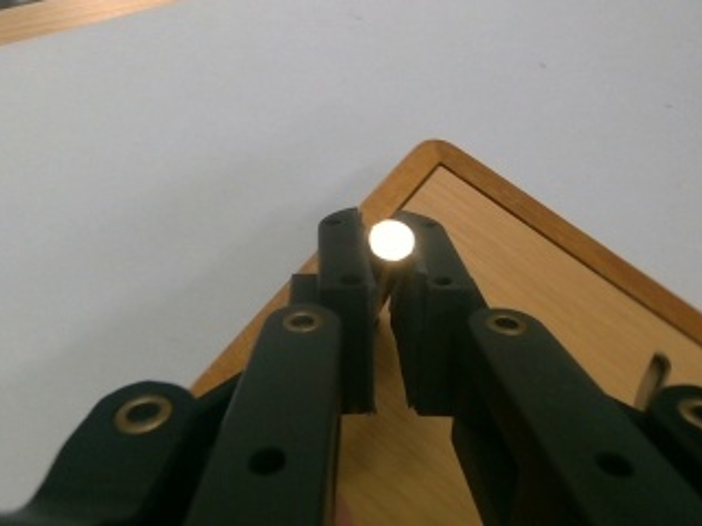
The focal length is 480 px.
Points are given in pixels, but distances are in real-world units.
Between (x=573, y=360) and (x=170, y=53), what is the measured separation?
0.742ft

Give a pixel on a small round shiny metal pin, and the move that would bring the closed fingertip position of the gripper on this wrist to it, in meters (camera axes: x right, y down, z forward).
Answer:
(391,239), offset (0.001, -0.007, -0.007)

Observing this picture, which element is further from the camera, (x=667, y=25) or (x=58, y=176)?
(x=667, y=25)

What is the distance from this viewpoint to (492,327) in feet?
0.252

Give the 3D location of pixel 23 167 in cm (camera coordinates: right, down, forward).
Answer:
(-12.7, -3.7, 18.1)

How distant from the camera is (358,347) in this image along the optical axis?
0.086 m

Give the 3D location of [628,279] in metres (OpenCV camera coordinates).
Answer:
(0.103, 0.006, 0.178)

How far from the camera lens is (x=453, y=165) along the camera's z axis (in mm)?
196

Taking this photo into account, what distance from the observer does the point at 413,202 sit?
7.30 inches

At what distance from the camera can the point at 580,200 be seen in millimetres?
204

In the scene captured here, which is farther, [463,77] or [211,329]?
[463,77]

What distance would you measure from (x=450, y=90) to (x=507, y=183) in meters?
0.065

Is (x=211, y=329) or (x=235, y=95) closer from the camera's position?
(x=211, y=329)

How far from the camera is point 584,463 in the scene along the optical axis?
2.05 inches

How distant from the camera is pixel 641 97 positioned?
0.806 ft

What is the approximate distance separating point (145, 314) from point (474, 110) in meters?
0.170

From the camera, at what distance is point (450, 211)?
7.30 inches

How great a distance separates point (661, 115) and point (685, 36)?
81 mm
